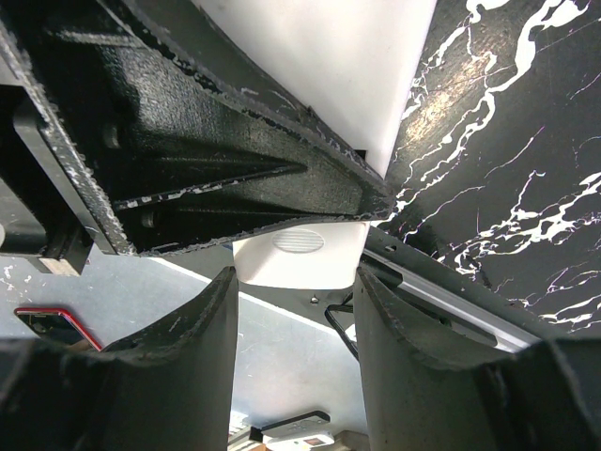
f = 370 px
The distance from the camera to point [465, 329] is 42.9 cm.
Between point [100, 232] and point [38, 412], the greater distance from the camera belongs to point [100, 232].
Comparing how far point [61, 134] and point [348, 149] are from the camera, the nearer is point [61, 134].
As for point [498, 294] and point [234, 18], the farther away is point [498, 294].
